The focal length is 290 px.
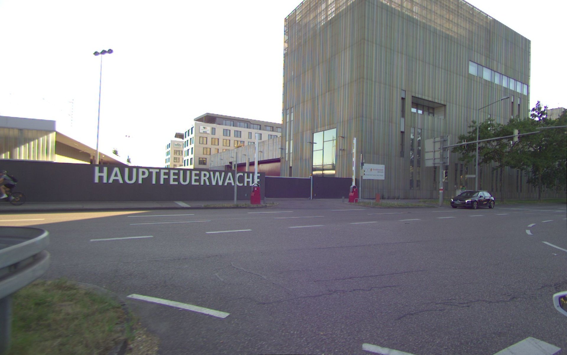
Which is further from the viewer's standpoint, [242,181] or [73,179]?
[242,181]

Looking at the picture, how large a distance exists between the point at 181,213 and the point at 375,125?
25015 mm

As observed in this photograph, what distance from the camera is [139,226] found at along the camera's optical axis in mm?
9855

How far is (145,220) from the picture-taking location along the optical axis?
11.3 metres

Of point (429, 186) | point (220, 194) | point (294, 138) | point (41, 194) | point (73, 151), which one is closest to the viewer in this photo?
point (41, 194)

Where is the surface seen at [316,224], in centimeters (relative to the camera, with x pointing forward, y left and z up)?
(1103, -116, -161)

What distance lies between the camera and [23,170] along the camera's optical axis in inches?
691

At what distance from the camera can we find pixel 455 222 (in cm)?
1192

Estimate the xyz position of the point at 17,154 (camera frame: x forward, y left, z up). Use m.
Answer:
(17.68, 16.30, 1.49)

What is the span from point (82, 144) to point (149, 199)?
11.7 metres

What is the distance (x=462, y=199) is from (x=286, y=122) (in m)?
27.6

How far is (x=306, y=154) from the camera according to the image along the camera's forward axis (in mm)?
40034

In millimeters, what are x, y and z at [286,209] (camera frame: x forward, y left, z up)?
(18205, -56, -1757)

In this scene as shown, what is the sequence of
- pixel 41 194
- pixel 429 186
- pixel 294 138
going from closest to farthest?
pixel 41 194 → pixel 429 186 → pixel 294 138

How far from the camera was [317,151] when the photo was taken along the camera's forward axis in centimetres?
3993

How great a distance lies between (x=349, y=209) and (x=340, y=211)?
116 cm

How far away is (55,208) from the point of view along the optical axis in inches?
591

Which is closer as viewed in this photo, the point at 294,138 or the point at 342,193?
the point at 342,193

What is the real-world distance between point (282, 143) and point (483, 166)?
31.2 meters

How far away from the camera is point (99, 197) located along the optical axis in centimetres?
1951

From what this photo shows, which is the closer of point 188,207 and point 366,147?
point 188,207

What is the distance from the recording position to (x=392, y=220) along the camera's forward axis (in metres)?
12.6

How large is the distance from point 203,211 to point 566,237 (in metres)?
14.5
